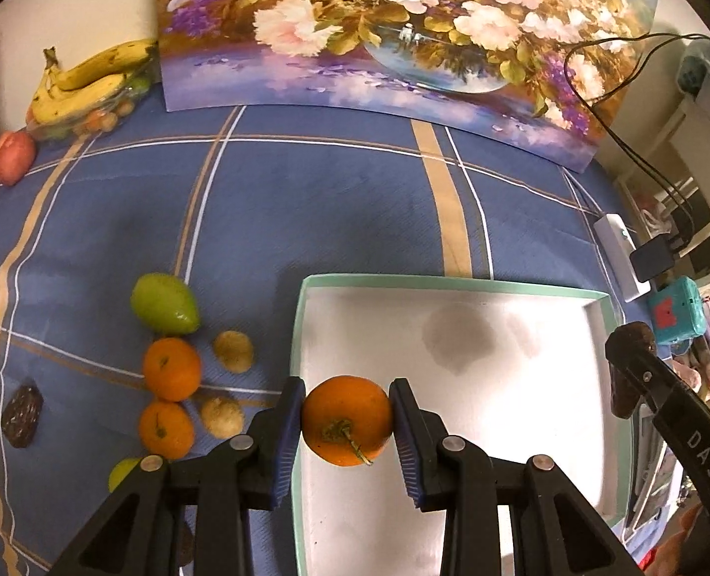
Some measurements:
Operator: Estimate depth: the surface at [365, 296]. [centimeters] Format: JSON
Robot: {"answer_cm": 20.0}
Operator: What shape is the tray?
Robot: Rectangular
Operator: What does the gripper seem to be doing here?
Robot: It seems to be moving an orange fruit to or from the tray.
Operator: Let me know the depth of the white tray at [458, 282]. [centimeters] Format: JSON
Robot: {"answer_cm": 20.0}
Operator: The surface at [272, 404]: less than 20 centimetres from camera? Format: JSON
Robot: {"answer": true}
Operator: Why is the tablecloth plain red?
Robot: The tablecloth isn't plain red; it's blue with white and tan stripes.
